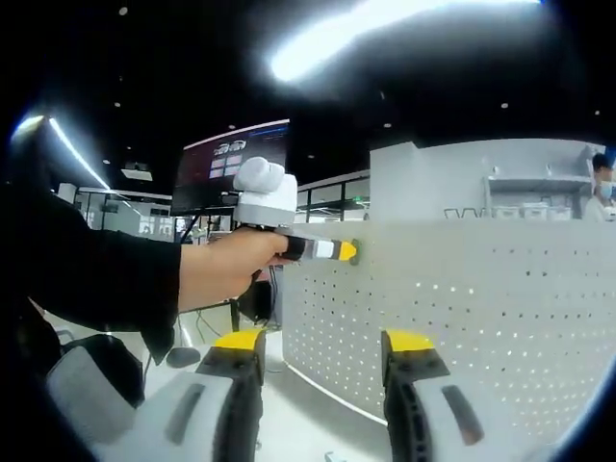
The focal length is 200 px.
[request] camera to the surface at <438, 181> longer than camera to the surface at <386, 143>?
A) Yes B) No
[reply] B)
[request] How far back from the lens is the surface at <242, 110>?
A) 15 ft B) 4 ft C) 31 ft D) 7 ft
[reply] D)
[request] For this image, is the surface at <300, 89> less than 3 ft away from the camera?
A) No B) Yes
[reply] A)
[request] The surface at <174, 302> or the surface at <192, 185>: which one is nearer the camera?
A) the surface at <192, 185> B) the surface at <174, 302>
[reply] B)
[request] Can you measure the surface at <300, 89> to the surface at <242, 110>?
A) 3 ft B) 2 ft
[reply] A)
